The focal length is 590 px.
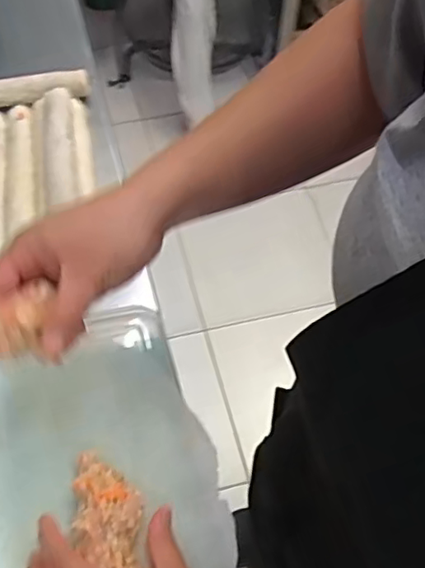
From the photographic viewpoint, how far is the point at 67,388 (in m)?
0.45

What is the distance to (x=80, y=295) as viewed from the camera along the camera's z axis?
1.255 feet

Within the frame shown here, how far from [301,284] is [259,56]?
848mm

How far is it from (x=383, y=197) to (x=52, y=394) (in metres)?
0.31

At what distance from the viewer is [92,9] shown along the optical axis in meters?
1.85

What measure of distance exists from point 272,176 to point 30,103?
0.33 meters

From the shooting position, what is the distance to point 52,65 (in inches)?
39.74

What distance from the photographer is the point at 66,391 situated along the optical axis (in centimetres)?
44.8

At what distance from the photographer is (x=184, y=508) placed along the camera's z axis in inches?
15.84

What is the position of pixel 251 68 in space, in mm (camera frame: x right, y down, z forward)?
(124, -677, 2020)

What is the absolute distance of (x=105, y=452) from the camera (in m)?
0.42

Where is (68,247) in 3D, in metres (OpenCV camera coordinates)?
(-0.092, -0.020, 0.381)

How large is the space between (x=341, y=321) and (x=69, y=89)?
0.49 meters

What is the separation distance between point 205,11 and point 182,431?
61.12 inches

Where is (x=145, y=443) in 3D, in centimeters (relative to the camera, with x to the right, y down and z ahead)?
(-5.1, 12.0, 42.9)

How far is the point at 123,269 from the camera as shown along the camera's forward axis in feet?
1.30

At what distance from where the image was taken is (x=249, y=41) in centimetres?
191.5

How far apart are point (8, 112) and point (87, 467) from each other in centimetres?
38.3
